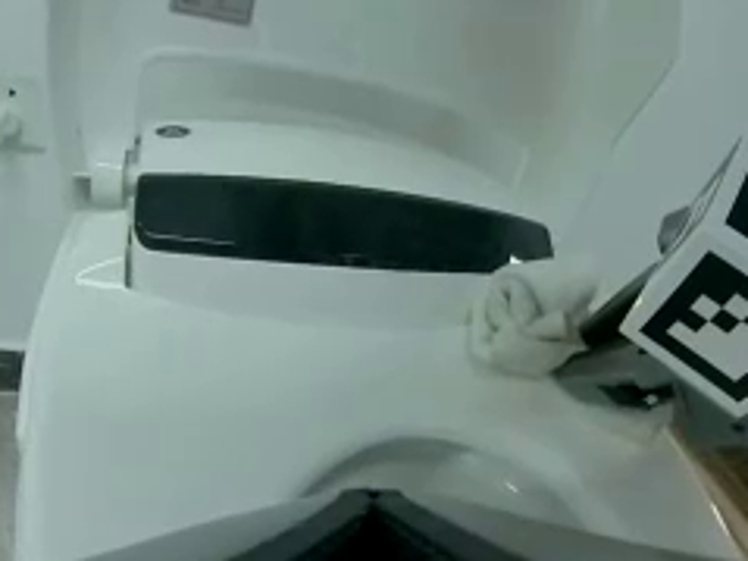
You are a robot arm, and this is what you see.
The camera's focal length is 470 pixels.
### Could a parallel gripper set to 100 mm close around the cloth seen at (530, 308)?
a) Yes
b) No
a

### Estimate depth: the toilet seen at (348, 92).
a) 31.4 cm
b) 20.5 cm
a

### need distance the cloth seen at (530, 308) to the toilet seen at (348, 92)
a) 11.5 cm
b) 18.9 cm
b

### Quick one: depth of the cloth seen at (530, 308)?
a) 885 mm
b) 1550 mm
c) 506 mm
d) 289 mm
d

